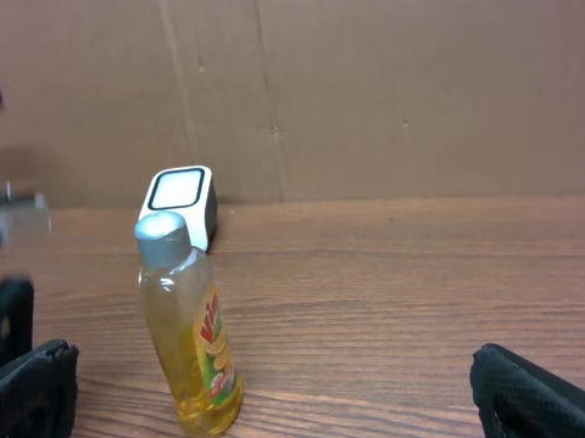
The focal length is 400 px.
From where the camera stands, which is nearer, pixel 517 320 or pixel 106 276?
pixel 517 320

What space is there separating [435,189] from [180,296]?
1.537ft

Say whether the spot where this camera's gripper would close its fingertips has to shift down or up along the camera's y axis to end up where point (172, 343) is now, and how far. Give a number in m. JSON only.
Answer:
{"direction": "down", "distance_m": 0.044}

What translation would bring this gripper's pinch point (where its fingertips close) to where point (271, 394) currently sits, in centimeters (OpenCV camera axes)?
(-1.5, 10.5, 21.7)

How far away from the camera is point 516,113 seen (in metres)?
0.533

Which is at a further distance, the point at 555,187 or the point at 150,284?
the point at 555,187

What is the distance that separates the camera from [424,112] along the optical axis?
55.5cm

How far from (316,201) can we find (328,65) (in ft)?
0.688

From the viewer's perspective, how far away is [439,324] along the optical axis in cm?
36.2

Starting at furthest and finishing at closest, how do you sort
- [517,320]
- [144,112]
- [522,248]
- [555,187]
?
1. [144,112]
2. [555,187]
3. [522,248]
4. [517,320]

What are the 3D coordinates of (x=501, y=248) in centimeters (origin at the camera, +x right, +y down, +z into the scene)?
(24.1, 3.5, 45.9)

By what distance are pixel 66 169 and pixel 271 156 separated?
399mm

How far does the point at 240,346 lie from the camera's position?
1.195 ft

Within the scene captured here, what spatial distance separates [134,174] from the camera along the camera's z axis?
69.7 cm

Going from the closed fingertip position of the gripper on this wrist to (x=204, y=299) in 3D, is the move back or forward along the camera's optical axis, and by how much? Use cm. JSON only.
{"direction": "forward", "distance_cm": 15.3}

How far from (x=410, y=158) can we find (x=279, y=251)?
0.795 feet

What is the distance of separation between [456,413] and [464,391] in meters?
0.021

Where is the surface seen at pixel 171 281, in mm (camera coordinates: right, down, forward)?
(-73, 38, 237)

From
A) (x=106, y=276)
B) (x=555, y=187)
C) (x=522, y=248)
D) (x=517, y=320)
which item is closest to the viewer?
(x=517, y=320)

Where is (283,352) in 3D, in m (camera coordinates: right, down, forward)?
(-0.008, 0.119, 0.352)

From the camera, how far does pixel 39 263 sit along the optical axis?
1.843 feet

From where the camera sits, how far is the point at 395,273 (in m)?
0.441

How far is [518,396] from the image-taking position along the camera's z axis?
78mm

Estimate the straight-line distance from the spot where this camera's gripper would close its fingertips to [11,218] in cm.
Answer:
23.4

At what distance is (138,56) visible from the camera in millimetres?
601

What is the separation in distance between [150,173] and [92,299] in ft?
0.946

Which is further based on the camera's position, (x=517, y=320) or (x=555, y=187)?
(x=555, y=187)
